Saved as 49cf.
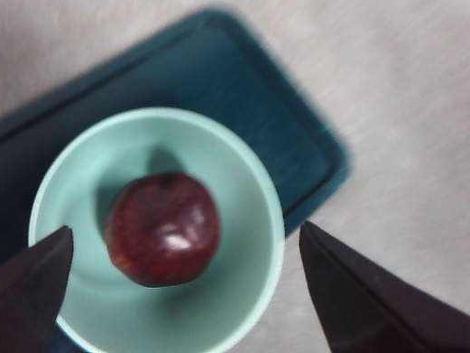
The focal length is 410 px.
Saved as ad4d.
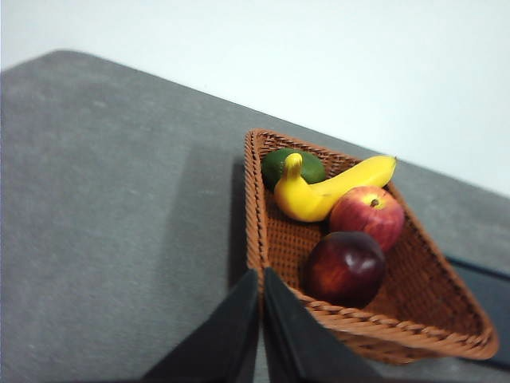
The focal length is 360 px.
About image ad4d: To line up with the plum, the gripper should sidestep right.
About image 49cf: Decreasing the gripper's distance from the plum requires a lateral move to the left.
